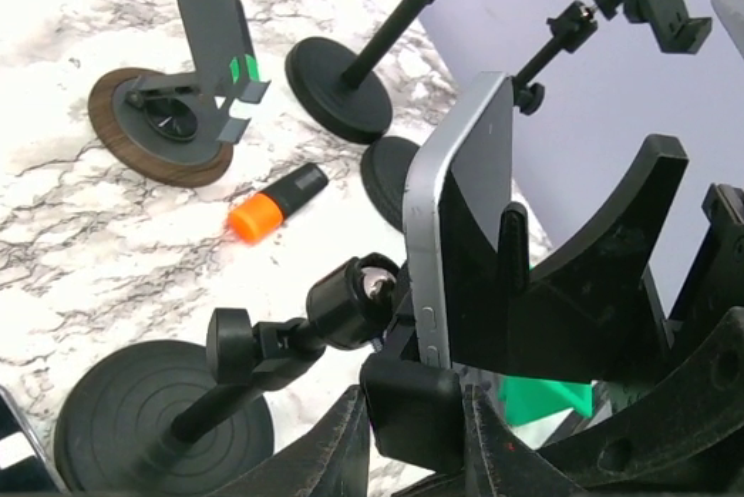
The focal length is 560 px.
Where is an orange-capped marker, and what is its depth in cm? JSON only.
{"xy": [265, 211], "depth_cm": 39.8}
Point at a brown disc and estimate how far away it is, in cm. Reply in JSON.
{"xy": [192, 175], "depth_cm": 38.0}
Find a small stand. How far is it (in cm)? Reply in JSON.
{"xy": [161, 123], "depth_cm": 37.5}
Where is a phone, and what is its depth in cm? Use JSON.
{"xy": [458, 178], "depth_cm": 12.7}
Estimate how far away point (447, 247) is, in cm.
12.5
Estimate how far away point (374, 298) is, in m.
0.201
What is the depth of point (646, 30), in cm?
60.4
